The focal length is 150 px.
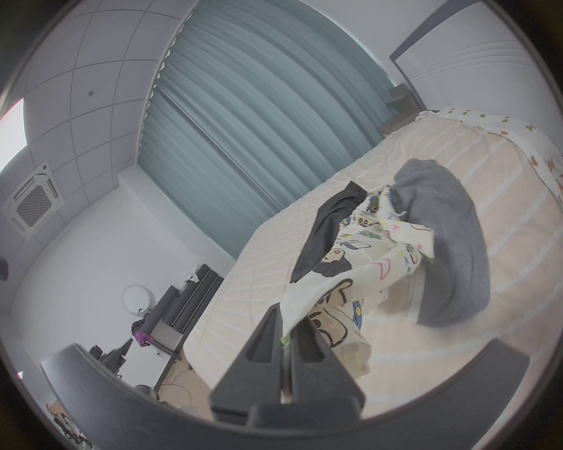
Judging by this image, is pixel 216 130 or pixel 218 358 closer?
pixel 218 358

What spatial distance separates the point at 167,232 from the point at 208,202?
39.04 inches

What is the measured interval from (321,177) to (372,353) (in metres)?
1.496

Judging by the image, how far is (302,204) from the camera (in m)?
1.208

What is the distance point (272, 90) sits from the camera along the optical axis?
3.602ft

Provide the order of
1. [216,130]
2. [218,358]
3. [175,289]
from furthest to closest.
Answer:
[175,289] > [216,130] > [218,358]

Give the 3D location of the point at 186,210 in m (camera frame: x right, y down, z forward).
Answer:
(-1.745, -0.267, 2.511)

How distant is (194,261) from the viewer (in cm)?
252.8

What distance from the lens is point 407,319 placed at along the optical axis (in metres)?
0.204

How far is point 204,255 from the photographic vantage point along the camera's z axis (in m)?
2.565

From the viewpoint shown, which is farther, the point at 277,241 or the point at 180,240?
the point at 180,240

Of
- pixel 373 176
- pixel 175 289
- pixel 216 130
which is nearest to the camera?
pixel 373 176

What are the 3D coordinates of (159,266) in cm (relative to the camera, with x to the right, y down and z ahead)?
(-213.4, 73.2, 216.3)

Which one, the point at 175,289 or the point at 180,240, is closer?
the point at 175,289

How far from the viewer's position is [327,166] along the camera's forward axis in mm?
1410

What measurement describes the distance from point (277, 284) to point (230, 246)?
2.312 meters

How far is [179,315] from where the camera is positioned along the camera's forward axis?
6.026ft

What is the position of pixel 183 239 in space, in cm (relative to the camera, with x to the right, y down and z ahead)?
(-174.7, 26.4, 240.2)

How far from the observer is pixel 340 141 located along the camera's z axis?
1.230 meters

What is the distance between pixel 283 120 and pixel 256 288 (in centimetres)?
141.5

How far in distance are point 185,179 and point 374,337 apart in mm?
2632

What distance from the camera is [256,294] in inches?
27.32

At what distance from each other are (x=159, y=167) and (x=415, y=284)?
3.183 meters
